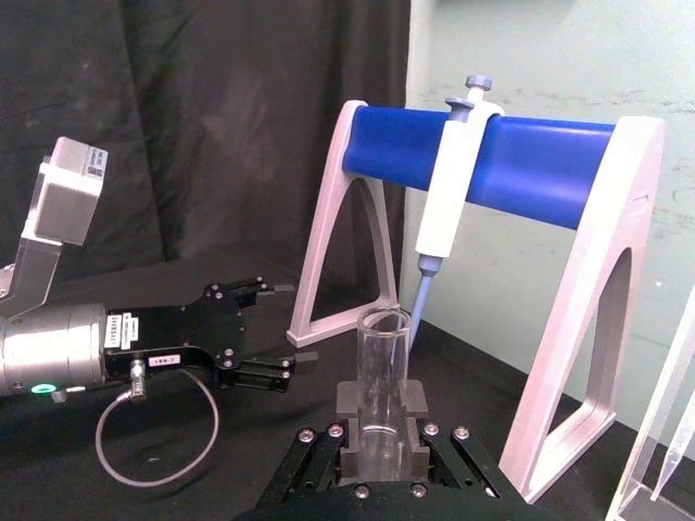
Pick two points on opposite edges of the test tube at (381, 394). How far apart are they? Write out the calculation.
Actual size ~ 1.5 cm
Opposite edges: (358, 394), (404, 394)
Size in pixels = 404 - 358 = 46 px
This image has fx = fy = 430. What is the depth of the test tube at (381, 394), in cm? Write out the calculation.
Depth = focal length * actual size / size in pixels = 430 * 1.5 / 46 = 14.0 cm
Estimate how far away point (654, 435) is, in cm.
28.8
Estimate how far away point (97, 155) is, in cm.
22.3
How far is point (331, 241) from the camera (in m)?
0.917
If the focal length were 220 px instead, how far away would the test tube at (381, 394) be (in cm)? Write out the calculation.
Depth = focal length * actual size / size in pixels = 220 * 1.5 / 46 = 7.2 cm
